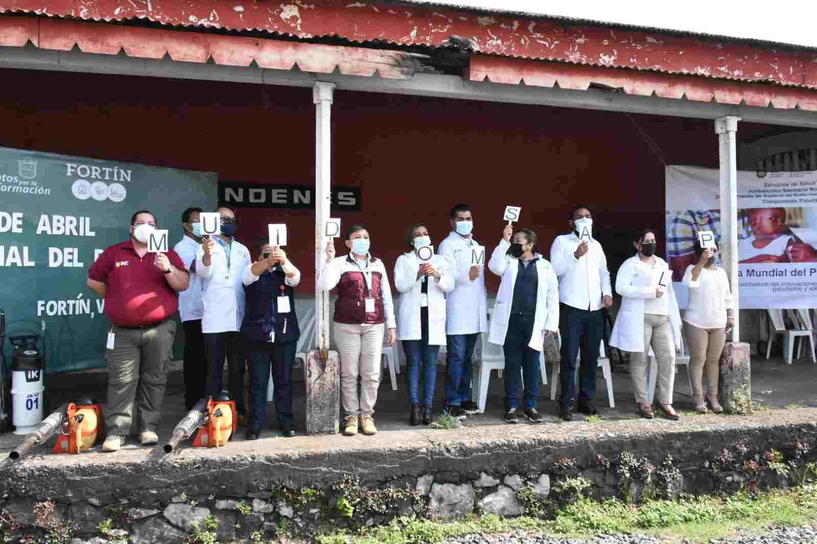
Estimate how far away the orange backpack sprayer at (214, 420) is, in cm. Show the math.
Opposite edges: (224, 391), (202, 447)
Actual span ~ 39.4 cm
Span in the image = sqrt((224 - 202)**2 + (447 - 391)**2) = 60 px
Focal length ~ 650 px
Distance from the camera = focal length * actual span / span in the image = 650 * 39.4 / 60 = 426.8 cm
